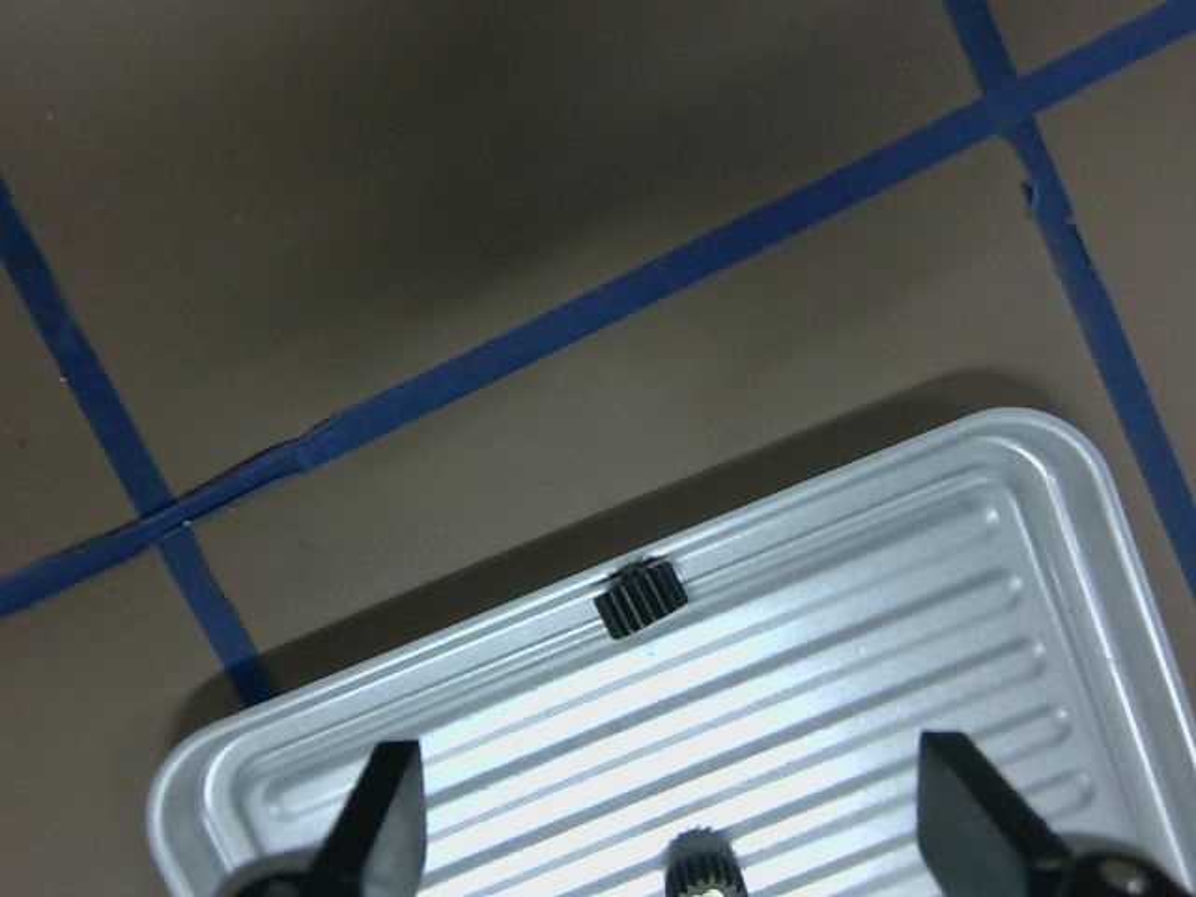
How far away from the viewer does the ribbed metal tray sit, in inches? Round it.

9

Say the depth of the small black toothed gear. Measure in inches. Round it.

9

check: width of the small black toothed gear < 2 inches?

yes

